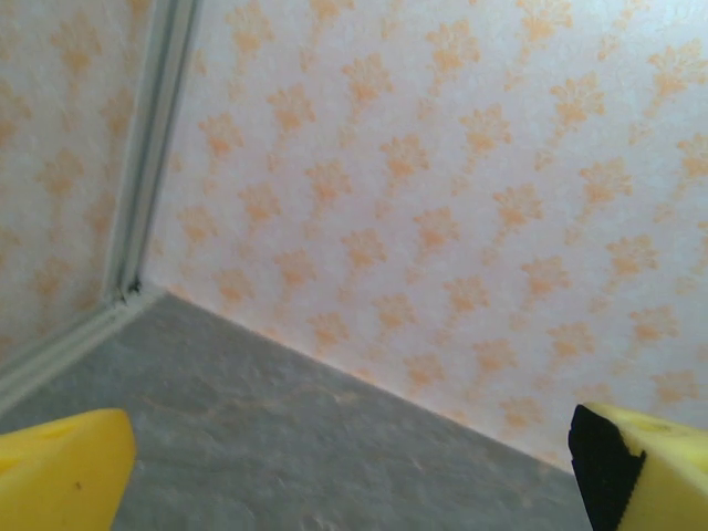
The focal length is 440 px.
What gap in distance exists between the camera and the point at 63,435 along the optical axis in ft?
0.25

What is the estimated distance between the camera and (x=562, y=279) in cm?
51.8

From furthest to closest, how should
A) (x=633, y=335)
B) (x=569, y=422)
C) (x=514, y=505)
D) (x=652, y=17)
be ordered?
(x=569, y=422) → (x=633, y=335) → (x=514, y=505) → (x=652, y=17)

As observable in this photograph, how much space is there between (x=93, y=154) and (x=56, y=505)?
0.48 metres

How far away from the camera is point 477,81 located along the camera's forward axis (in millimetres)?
463

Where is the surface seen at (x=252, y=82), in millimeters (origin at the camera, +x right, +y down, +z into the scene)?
(-111, -213, 502)

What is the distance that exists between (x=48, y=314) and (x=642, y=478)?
1.918 ft

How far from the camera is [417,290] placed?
553 millimetres

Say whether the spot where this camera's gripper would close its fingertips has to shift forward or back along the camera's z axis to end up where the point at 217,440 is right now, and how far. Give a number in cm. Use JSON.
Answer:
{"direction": "forward", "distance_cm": 32.0}

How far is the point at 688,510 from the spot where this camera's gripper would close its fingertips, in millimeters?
57

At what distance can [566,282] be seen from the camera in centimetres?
51.9

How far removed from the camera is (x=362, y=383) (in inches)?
22.60

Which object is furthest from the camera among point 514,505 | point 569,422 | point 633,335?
point 569,422

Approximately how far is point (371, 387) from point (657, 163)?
42.0 cm

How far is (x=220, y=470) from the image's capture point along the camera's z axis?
38.8 cm

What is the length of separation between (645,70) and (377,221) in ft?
1.04

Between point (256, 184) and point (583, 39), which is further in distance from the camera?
point (256, 184)

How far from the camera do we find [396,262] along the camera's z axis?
547mm

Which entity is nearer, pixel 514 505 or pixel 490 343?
pixel 514 505

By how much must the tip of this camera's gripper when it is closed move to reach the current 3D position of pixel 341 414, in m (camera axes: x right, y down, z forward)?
(-0.010, 0.138, 0.415)

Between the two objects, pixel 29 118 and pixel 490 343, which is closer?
pixel 29 118

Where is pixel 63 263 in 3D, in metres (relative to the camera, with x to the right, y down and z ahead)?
(-0.323, -0.003, 0.488)

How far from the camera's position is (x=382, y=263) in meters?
0.55

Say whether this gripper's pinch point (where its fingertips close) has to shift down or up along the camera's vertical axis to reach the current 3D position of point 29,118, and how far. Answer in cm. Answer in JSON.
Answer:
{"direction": "up", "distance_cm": 16.1}

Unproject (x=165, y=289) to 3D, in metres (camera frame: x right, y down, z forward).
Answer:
(-0.251, 0.031, 0.595)

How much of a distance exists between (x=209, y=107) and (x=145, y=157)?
0.10 meters

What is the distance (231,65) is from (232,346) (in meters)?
0.33
